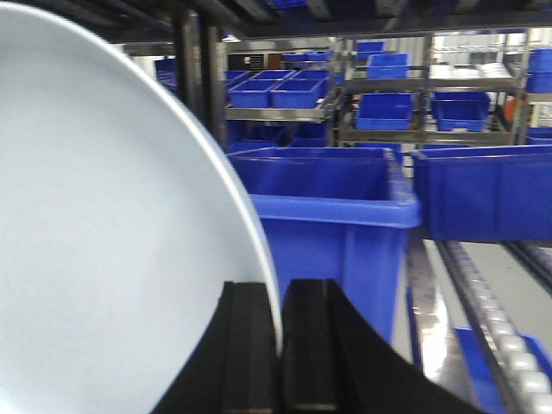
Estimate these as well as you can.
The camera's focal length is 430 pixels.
[request] Say which is more distant from the camera: the roller rail at [492, 328] or the large white plate at [104, 224].
A: the large white plate
B: the roller rail
[reply] B
[request] The spot at pixel [373, 166] closer than 200 centimetres to the lens?
A: Yes
B: No
[reply] A
[request] Camera-to-spot at pixel [193, 81] range?
A: 54.8 centimetres
B: 97.7 centimetres
[reply] B
